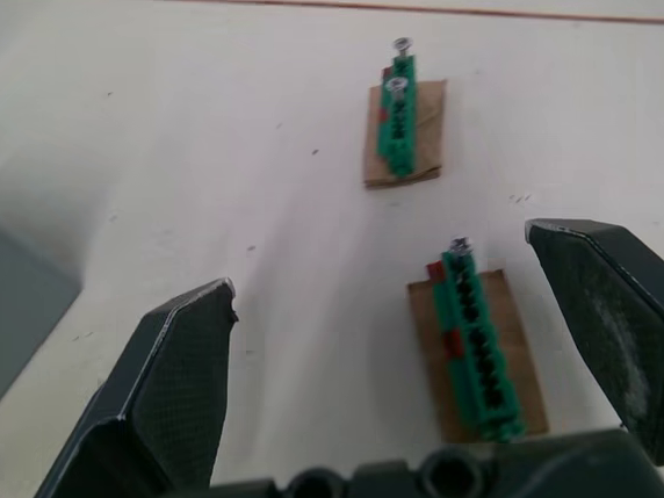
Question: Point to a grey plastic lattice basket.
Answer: No grey plastic lattice basket in view, so I can't say.

